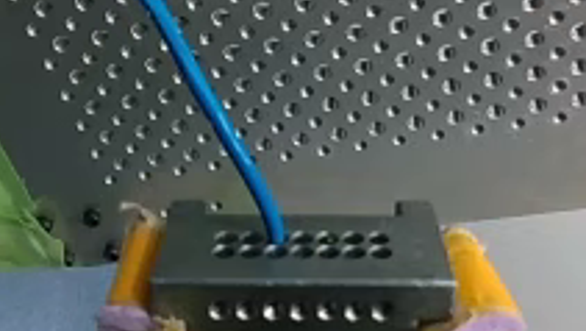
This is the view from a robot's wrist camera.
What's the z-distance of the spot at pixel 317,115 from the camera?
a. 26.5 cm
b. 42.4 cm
b. 42.4 cm
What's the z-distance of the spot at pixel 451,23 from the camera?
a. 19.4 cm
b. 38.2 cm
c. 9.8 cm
b. 38.2 cm
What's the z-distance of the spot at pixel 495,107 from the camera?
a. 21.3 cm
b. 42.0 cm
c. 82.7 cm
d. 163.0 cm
b. 42.0 cm
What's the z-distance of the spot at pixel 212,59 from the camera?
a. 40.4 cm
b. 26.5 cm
a. 40.4 cm
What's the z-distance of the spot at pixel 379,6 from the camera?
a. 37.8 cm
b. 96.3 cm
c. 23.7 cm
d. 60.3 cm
a. 37.8 cm
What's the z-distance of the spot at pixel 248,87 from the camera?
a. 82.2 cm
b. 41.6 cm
b. 41.6 cm
